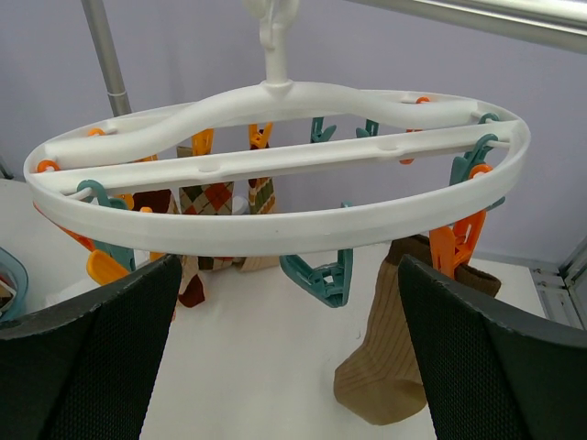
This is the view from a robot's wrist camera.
With fake shallow focus locked on the nearest part of the scene, which of the tan sock at (378, 382) or the orange clip at (453, 245) would look softer? -> the tan sock
When the gripper slides sideways to push the orange clip at (453, 245), which side of the gripper trails, left or right, from the camera's view? -> left
If this picture were projected onto a screen, which side would the orange clip at (453, 245) be on for the audience in front: left or right? -> right
